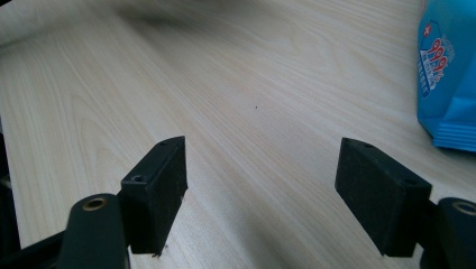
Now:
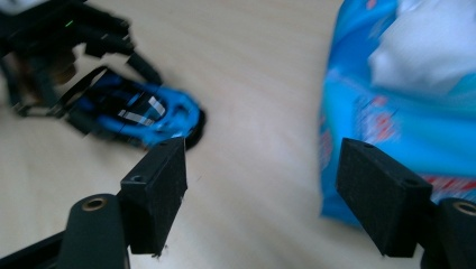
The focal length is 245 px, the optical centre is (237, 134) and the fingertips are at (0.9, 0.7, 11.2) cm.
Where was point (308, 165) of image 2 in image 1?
[399, 92]
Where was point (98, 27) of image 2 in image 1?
out of view
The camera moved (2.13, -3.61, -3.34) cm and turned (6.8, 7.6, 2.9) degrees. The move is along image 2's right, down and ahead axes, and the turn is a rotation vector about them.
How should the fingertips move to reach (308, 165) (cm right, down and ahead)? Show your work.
In image 1: (399, 92)
Lens distortion: small
With the camera's turn undone = (399, 92) rotated by (-6.8, -7.6, -2.9) degrees = (353, 117)
Shift in y = 117 − 165 = -48 px
Pixels from centre = 117 − 134 = -17 px
Depth = (focal length × move down − pixels from centre × move ahead) / shift = (245 × (-3.61) − (-17) × (-3.34)) / (-48) = (-884.45 − 56.78) / (-48) = -941.23 / (-48) = 19.6 cm
Right of the camera = (x − centre x) × depth / focal length = (308 − 237) × 19.6 / 245 = 5.7 cm
Down from the camera = (y − centre y) × depth / focal length = (165 − 134) × 19.6 / 245 = 2.5 cm
From the fingertips = (right, down, depth) − fingertips = (5.7, 2.5, 19.6) − (0.9, 0.7, 11.2) = (4.8, 1.8, 8.4) cm
Would the fingertips close on that exact spot? no
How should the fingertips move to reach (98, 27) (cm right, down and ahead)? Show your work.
In image 1: out of view, so can't triangulate
Estimated depth ≈ 22.9 cm
Right of the camera ≈ -13.2 cm
Down from the camera ≈ -10.1 cm
From the fingertips = (right, down, depth) − fingertips = (-13.2, -10.1, 22.9) − (0.9, 0.7, 11.2) = (-14.1, -10.8, 11.7) cm
Would the fingertips close on that exact spot? no
